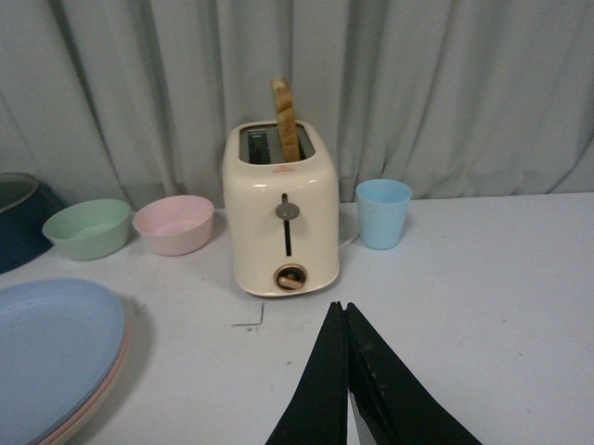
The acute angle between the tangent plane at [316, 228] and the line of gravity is 6 deg.
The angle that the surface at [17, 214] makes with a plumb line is 5 deg.
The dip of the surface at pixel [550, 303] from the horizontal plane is 0 deg.
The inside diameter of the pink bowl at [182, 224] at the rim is 0.114 meters.
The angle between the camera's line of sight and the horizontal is 31 deg.
